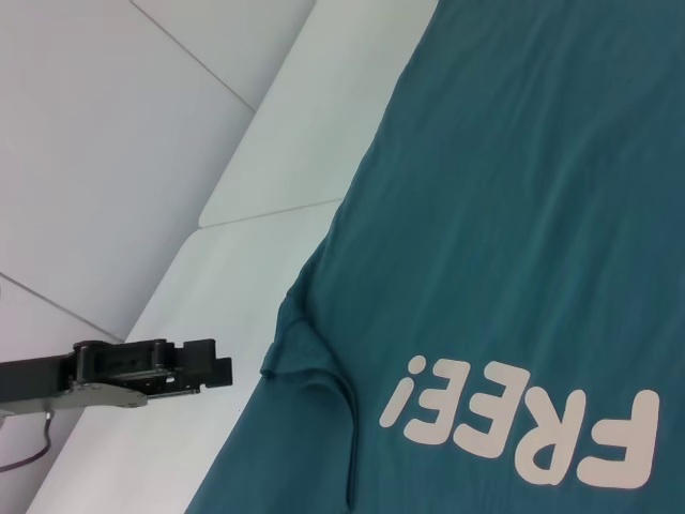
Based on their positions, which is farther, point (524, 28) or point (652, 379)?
point (524, 28)

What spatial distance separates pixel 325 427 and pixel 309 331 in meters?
0.09

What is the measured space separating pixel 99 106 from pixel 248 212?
241 millimetres

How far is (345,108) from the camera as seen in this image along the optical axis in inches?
28.74

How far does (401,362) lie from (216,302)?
31.4 cm

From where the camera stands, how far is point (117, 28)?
0.83m

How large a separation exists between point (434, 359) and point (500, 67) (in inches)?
10.51

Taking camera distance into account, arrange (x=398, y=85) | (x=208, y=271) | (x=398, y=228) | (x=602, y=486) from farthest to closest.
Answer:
(x=208, y=271), (x=398, y=85), (x=398, y=228), (x=602, y=486)

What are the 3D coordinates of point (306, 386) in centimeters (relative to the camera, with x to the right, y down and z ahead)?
(-3.2, 9.4, 48.4)

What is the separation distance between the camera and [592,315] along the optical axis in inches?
13.65

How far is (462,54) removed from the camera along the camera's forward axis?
1.956ft

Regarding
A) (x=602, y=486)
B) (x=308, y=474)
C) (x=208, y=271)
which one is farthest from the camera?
(x=208, y=271)

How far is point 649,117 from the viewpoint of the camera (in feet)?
1.30

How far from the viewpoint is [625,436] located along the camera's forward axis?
299 millimetres

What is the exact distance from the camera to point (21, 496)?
0.76 meters

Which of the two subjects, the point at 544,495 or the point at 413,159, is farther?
the point at 413,159

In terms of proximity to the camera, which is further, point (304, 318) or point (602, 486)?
point (304, 318)

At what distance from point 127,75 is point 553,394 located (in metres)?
0.70

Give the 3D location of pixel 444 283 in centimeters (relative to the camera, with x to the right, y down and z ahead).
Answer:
(6.6, 1.6, 44.4)

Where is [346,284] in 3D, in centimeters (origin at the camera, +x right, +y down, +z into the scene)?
(-0.2, 2.0, 52.4)

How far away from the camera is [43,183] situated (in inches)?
30.56

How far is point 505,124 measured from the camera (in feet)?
1.62

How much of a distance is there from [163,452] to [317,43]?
0.59 meters
